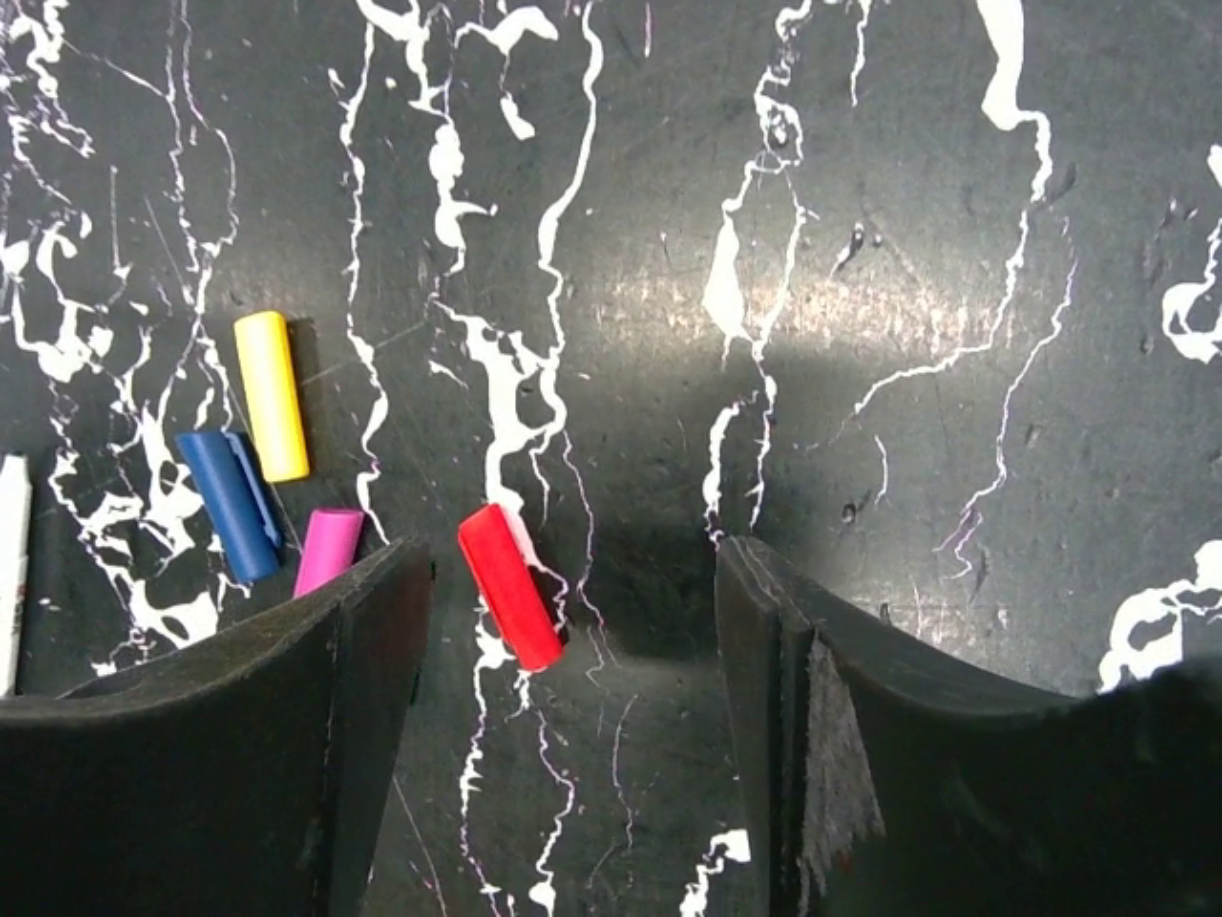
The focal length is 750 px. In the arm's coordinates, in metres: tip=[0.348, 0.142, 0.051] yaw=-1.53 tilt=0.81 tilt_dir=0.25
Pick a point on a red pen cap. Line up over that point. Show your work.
Red pen cap: at (485, 539)
Where the gripper would land: (607, 519)
Error right in the image ≈ -0.027 m
Error up in the image ≈ -0.004 m
Image right, in the arm's axes = (cos(yaw), sin(yaw)) = (cos(-1.53), sin(-1.53)) = (0.041, -0.999)
Image up, in the arm's axes = (-sin(yaw), cos(yaw)) = (0.999, 0.041)
Move = error right × image right + error up × image up = -0.027 × (0.041, -0.999) + (-0.004) × (0.999, 0.041) = (-0.005, 0.027) m
New position = tip + move = (0.348, 0.142) + (-0.005, 0.027) = (0.343, 0.169) m
Length of the move = √((-0.005)² + 0.027²) = 0.027 m
Lined up before moving (within 0.02 m)? 0.027 ≥ 0.02, so no
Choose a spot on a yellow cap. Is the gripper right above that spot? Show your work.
Yellow cap: at (270, 383)
Where the gripper would land: (607, 519)
Error right in the image ≈ -0.084 m
Error up in the image ≈ 0.033 m
Image right, in the arm's axes = (cos(yaw), sin(yaw)) = (cos(-1.53), sin(-1.53)) = (0.041, -0.999)
Image up, in the arm's axes = (-sin(yaw), cos(yaw)) = (0.999, 0.041)
Move = error right × image right + error up × image up = -0.084 × (0.041, -0.999) + 0.033 × (0.999, 0.041) = (0.030, 0.085) m
New position = tip + move = (0.348, 0.142) + (0.030, 0.085) = (0.378, 0.227) m
Length of the move = √(0.030² + 0.085²) = 0.090 m
Lined up (within 0.02 m)? 0.090 ≥ 0.02, so no
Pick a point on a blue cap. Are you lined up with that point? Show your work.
Blue cap: at (218, 457)
Where the gripper would land: (607, 519)
Error right in the image ≈ -0.099 m
Error up in the image ≈ 0.015 m
Image right, in the arm's axes = (cos(yaw), sin(yaw)) = (cos(-1.53), sin(-1.53)) = (0.041, -0.999)
Image up, in the arm's axes = (-sin(yaw), cos(yaw)) = (0.999, 0.041)
Move = error right × image right + error up × image up = -0.099 × (0.041, -0.999) + 0.015 × (0.999, 0.041) = (0.011, 0.100) m
New position = tip + move = (0.348, 0.142) + (0.011, 0.100) = (0.359, 0.242) m
Length of the move = √(0.011² + 0.100²) = 0.101 m
Lined up (within 0.02 m)? 0.101 ≥ 0.02, so no
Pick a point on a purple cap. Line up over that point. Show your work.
Purple cap: at (329, 553)
Where the gripper would land: (607, 519)
Error right in the image ≈ -0.069 m
Error up in the image ≈ -0.009 m
Image right, in the arm's axes = (cos(yaw), sin(yaw)) = (cos(-1.53), sin(-1.53)) = (0.041, -0.999)
Image up, in the arm's axes = (-sin(yaw), cos(yaw)) = (0.999, 0.041)
Move = error right × image right + error up × image up = -0.069 × (0.041, -0.999) + (-0.009) × (0.999, 0.041) = (-0.012, 0.069) m
New position = tip + move = (0.348, 0.142) + (-0.012, 0.069) = (0.336, 0.211) m
Length of the move = √((-0.012)² + 0.069²) = 0.070 m
Lined up before moving (within 0.02 m)? 0.070 ≥ 0.02, so no
